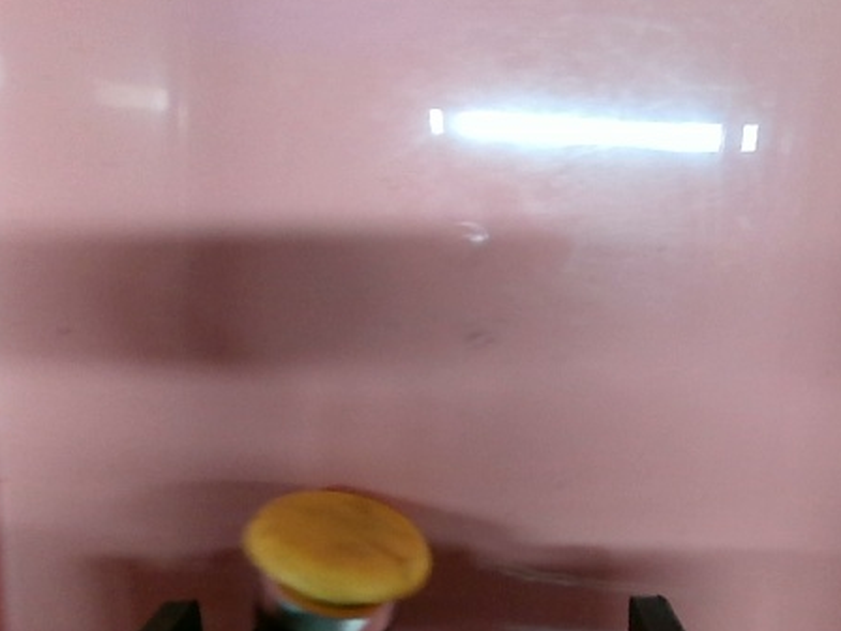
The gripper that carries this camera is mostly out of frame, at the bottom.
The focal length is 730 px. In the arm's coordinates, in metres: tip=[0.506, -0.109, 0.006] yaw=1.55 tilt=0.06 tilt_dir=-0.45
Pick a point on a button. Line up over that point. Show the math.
Button: at (338, 549)
Where the gripper would land: (421, 593)
Offset right in the image ≈ -0.013 m
Offset up in the image ≈ 0.023 m
Image right, in the arm's axes = (cos(yaw), sin(yaw)) = (cos(1.55), sin(1.55)) = (0.021, 1.000)
Image up, in the arm's axes = (-sin(yaw), cos(yaw)) = (-1.000, 0.021)
Move = offset right × image right + offset up × image up = -0.013 × (0.021, 1.000) + 0.023 × (-1.000, 0.021) = (-0.023, -0.013) m
New position = tip + move = (0.506, -0.109) + (-0.023, -0.013) = (0.483, -0.122) m
Distance to move = √((-0.023)² + (-0.013)²) = 0.026 m
Already lined up (within 0.02 m)? 0.026 ≥ 0.02, so no
